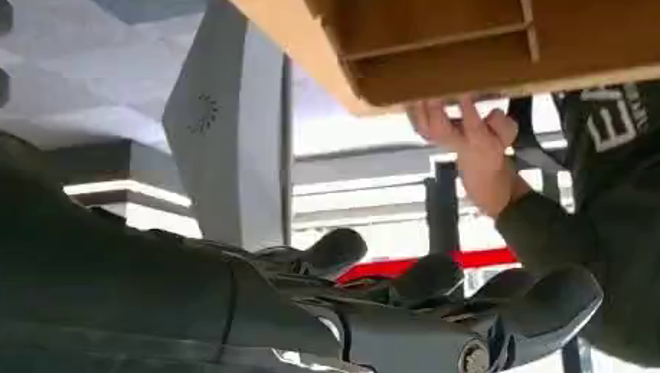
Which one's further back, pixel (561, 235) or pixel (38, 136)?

pixel (38, 136)

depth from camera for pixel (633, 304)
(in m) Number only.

0.872

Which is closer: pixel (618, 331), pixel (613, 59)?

pixel (613, 59)

